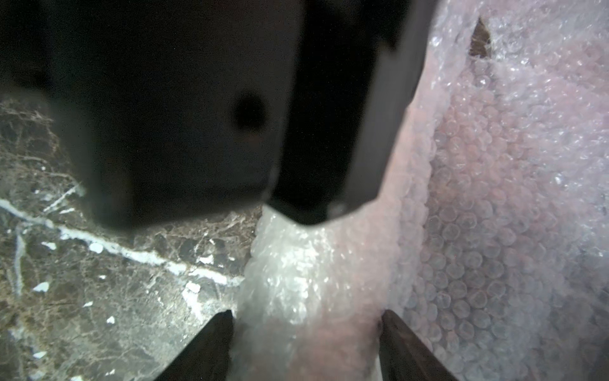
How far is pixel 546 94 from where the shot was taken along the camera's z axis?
13.4cm

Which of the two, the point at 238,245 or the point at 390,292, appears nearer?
the point at 390,292

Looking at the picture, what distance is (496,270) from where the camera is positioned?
0.410 ft

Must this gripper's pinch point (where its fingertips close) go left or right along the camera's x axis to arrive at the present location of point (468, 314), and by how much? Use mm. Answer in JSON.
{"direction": "right", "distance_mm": 94}

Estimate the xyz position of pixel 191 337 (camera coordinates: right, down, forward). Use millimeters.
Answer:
(-63, 77, 123)

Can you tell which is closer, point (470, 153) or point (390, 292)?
point (390, 292)

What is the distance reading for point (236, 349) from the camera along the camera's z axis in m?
0.088

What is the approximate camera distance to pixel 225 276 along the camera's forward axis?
12.7 cm

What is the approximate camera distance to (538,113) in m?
0.135

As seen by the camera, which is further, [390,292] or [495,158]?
[495,158]

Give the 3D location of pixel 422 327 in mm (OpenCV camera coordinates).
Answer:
(68, 70, 120)

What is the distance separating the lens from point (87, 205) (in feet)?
0.421

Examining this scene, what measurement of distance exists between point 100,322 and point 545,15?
0.319 meters

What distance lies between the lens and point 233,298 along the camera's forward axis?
12.5 cm

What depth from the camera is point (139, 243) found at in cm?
12.7

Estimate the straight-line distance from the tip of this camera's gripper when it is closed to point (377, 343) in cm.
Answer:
3.2

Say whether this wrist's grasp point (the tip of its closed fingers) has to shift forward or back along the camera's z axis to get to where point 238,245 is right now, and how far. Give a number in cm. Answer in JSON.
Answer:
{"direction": "forward", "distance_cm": 3.4}

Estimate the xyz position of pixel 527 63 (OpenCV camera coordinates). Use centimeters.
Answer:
(14.4, -7.8, 13.5)

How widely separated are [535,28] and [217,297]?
0.819 ft

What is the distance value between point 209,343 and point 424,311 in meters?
0.114

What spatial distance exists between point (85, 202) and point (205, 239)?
0.249 ft

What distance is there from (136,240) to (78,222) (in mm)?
36

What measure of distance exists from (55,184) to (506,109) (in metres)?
0.283

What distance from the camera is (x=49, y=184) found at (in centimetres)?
12.9

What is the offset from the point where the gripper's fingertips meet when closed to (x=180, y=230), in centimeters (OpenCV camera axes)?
(-7.3, -3.1, 3.3)
